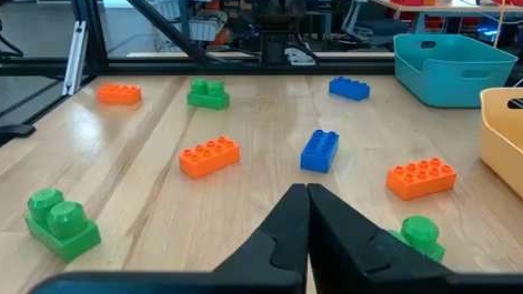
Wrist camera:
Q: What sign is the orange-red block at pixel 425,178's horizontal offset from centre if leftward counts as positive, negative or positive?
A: Negative
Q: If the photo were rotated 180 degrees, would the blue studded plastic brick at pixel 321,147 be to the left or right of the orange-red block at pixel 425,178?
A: Right
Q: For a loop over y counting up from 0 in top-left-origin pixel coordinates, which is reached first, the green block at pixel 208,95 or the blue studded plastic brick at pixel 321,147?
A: The green block
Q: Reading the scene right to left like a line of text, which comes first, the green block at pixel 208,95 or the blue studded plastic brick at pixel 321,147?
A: The blue studded plastic brick
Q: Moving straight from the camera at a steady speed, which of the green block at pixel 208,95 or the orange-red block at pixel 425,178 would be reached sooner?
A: The orange-red block
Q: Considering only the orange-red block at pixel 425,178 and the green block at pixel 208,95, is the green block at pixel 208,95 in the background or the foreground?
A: The background
